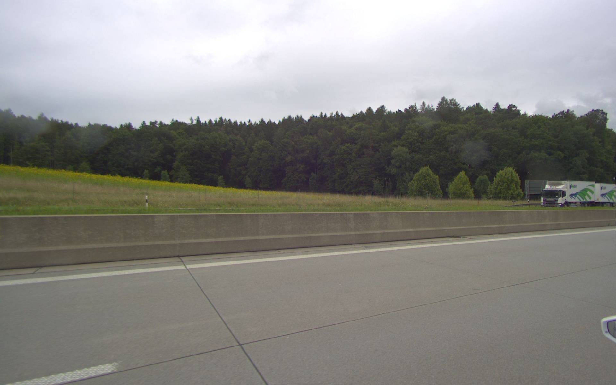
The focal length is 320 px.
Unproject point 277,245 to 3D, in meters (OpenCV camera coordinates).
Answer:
(-0.93, 1.35, 8.77)

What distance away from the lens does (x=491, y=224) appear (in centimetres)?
1392

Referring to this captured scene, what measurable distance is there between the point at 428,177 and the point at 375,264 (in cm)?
5268

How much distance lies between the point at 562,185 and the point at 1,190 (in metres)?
62.4

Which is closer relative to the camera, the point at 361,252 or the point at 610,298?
the point at 610,298

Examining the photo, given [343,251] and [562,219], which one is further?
[562,219]

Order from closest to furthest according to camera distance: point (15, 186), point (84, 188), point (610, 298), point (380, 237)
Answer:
point (610, 298) < point (380, 237) < point (15, 186) < point (84, 188)

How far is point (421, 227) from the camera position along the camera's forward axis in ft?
38.5

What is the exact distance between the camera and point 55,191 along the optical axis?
2949cm

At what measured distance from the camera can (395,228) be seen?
36.4ft

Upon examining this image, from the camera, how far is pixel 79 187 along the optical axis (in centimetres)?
3216

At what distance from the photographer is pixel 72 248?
654 centimetres

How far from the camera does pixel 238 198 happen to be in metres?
30.9

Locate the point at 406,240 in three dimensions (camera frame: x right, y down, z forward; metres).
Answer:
(3.04, 1.40, 10.02)

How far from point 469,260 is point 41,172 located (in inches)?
1872

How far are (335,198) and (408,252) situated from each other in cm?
2857

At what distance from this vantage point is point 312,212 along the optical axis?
9.48 meters

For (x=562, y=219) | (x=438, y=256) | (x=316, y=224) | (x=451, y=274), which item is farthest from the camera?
(x=562, y=219)

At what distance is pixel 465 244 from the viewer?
9705 mm

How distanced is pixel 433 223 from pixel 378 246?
4.29 m

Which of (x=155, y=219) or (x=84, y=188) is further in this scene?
(x=84, y=188)

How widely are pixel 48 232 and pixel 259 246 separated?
4535 mm

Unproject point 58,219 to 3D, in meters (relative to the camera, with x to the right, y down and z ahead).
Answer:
(-5.17, 0.50, 6.48)
